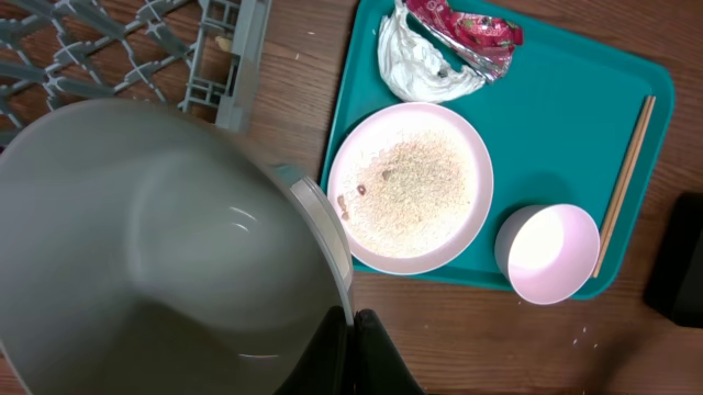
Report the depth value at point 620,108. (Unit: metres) Around 0.439 metres
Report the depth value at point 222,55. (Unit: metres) Around 0.331 metres
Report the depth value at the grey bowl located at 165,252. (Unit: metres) Around 0.142 metres
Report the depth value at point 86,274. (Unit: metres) Around 0.127 metres
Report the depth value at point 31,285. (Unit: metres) Around 0.113 metres
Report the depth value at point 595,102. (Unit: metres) Around 0.430 metres
